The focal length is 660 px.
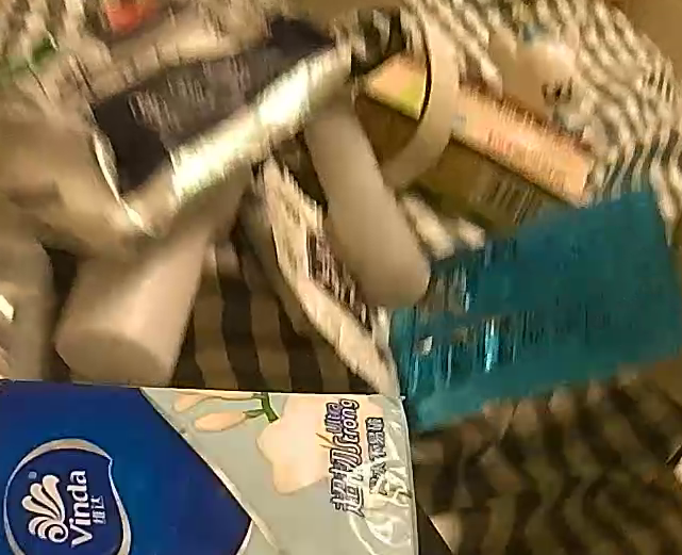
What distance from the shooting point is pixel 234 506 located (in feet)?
0.285

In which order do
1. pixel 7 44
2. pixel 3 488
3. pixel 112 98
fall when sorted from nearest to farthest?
pixel 3 488 → pixel 112 98 → pixel 7 44

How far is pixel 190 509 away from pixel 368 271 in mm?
135

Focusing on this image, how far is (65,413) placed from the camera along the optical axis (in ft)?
0.303

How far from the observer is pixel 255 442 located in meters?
0.094

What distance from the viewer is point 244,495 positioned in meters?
0.088

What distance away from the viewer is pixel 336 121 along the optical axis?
0.753 feet

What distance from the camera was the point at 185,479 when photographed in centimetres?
8.8

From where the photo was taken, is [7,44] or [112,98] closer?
[112,98]

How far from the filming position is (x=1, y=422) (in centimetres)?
9.0

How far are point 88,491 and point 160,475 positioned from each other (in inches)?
0.42

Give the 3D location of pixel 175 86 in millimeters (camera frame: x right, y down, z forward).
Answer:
(-46, -56, 179)

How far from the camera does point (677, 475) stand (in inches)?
8.68

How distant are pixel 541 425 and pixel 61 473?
179 mm

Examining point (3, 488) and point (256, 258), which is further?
point (256, 258)

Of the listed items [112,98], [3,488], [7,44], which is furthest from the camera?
[7,44]

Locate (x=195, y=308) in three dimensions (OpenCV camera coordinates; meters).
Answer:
(-0.045, 0.010, 0.201)

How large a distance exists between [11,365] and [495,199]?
222 mm

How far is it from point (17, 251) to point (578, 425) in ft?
0.646

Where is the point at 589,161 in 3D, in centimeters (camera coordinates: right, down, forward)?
(13.1, -6.0, 32.0)

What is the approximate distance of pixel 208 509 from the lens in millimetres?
86

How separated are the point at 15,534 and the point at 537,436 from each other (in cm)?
18.3
